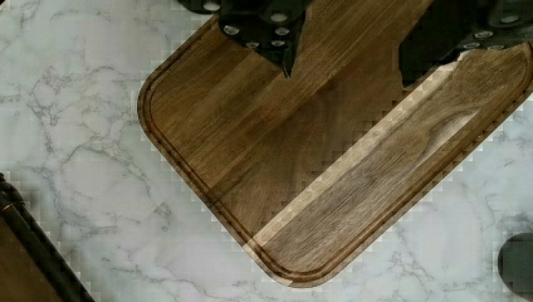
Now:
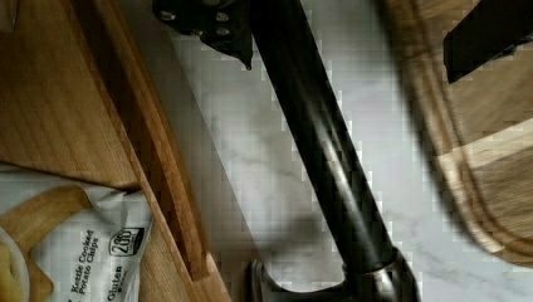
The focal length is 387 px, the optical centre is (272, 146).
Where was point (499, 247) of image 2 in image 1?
[290, 281]
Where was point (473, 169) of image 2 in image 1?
[262, 246]
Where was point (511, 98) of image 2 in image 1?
[266, 206]
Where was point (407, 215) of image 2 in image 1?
[247, 280]
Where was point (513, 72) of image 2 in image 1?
[263, 193]
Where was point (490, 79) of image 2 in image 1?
[253, 201]
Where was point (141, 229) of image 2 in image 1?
out of view
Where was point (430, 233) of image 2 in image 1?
[262, 285]
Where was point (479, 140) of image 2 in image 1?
[259, 231]
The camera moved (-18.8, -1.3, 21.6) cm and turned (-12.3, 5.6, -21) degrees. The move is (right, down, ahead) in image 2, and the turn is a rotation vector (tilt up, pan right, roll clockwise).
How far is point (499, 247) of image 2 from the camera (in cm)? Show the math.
In image 1: (290, 281)
Lens distortion: small
With the camera's turn undone = (290, 281) rotated by (12.3, -5.6, 21) degrees = (220, 186)
Shift in x = 220 - 499 = -279 px
Pixels from centre = 220 - 272 = -52 px
Depth = (focal length * move right - pixels from centre * move ahead) / shift = (387 * (-18.8) - (-52) * 21.6) / (-279) = (-7275.6 - (-1123.2)) / (-279) = -6152.4 / (-279) = 22.1 cm
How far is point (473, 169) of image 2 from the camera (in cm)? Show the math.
In image 1: (262, 246)
Lens distortion: small
With the camera's turn undone = (262, 246) rotated by (12.3, -5.6, 21) degrees = (206, 146)
Shift in x = 206 - 473 = -267 px
Pixels from centre = 206 - 272 = -66 px
Depth = (focal length * move right - pixels from centre * move ahead) / shift = (387 * (-18.8) - (-66) * 21.6) / (-267) = (-7275.6 - (-1425.6)) / (-267) = -5850 / (-267) = 21.9 cm
